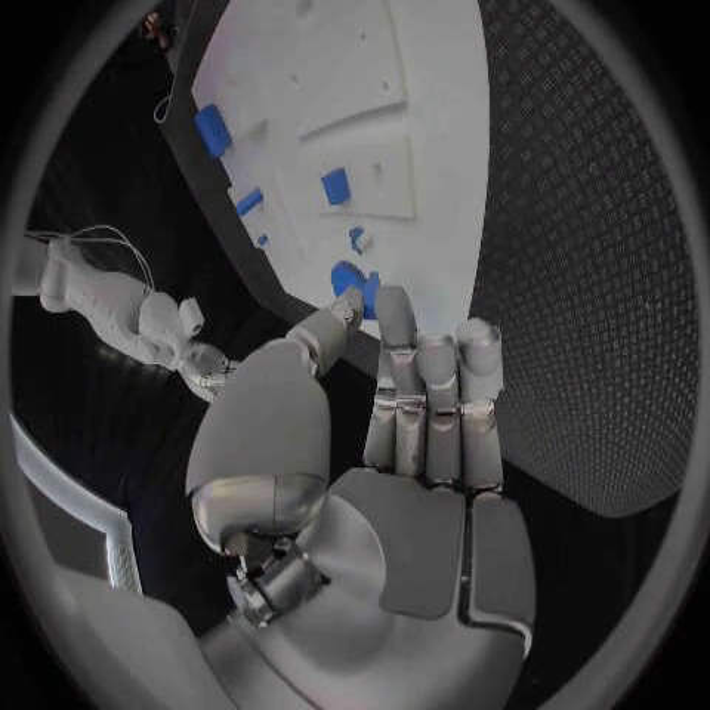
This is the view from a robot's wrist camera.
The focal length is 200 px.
depth check: the surface at column 437, row 147 vs the surface at column 450, row 312, which is farther the surface at column 450, row 312
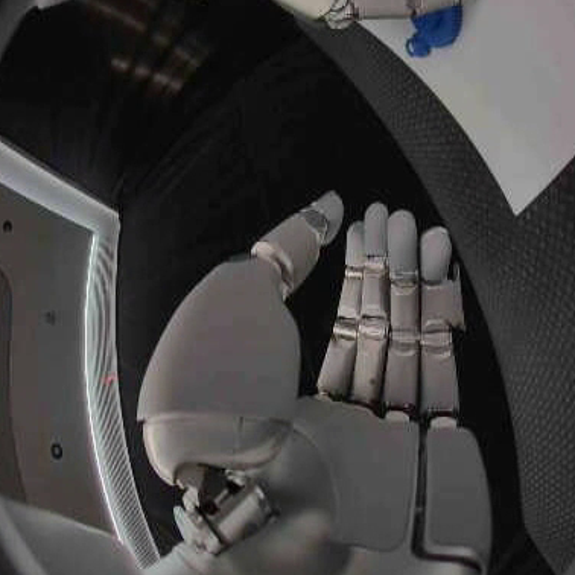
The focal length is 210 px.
depth check: the surface at column 148, row 215 vs the surface at column 467, row 93, which is farther the surface at column 148, row 215
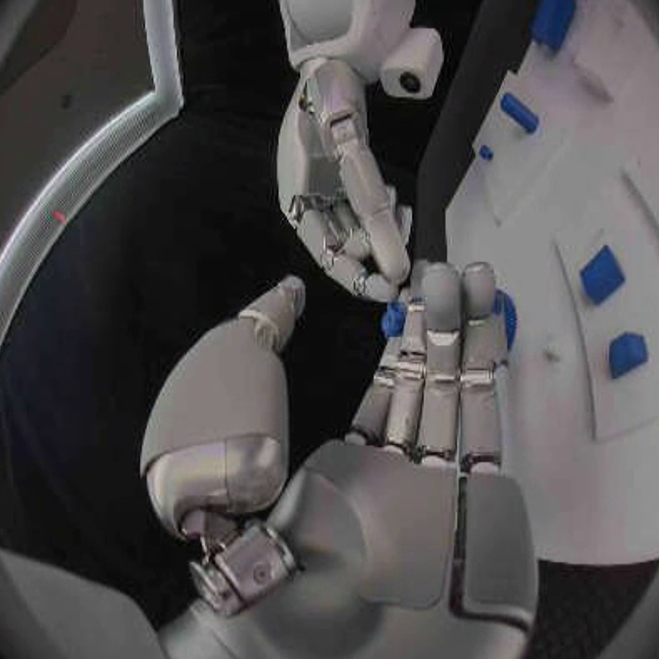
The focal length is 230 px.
depth check: the surface at column 246, row 115 vs the surface at column 506, row 242, which is farther the surface at column 246, row 115
